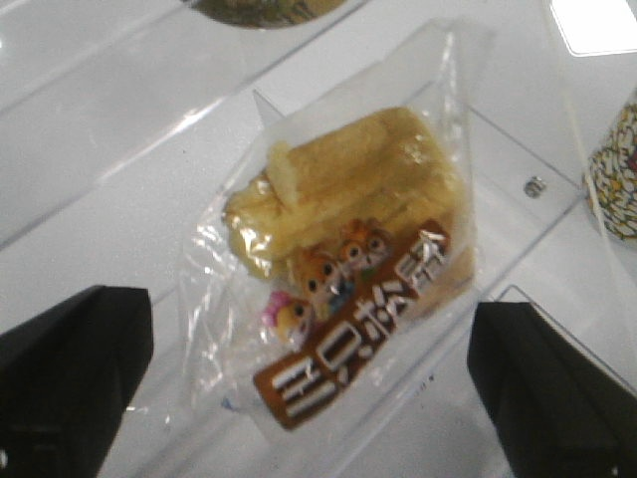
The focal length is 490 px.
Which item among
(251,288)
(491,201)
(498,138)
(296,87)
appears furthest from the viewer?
(296,87)

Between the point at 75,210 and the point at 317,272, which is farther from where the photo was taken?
the point at 75,210

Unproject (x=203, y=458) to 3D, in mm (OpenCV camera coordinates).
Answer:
(-62, 129, 264)

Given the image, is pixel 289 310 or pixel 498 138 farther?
pixel 498 138

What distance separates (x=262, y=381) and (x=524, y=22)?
0.403m

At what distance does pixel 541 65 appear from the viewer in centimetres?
39.2

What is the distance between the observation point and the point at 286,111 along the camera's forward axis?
37.6 cm

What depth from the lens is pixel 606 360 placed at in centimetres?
28.5

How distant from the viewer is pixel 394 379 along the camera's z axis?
28.3 cm

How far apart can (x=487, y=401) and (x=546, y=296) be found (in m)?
0.232

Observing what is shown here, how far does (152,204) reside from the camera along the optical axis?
0.337 metres

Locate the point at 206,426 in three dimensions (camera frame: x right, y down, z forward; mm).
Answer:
(-62, 116, 271)

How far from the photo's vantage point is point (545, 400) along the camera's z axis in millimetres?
76

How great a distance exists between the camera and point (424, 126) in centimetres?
15.2

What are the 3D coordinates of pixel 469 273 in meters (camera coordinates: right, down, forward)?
(0.054, 0.020, 0.177)

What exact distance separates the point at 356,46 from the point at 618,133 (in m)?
0.209

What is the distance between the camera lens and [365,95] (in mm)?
383

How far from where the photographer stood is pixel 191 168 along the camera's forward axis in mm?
351

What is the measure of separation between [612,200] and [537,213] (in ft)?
0.144

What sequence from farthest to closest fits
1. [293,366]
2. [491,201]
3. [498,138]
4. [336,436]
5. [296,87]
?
[296,87]
[498,138]
[491,201]
[336,436]
[293,366]

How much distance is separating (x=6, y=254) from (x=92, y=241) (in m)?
0.056

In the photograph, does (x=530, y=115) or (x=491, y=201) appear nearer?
(x=491, y=201)

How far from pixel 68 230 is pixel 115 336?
0.906ft
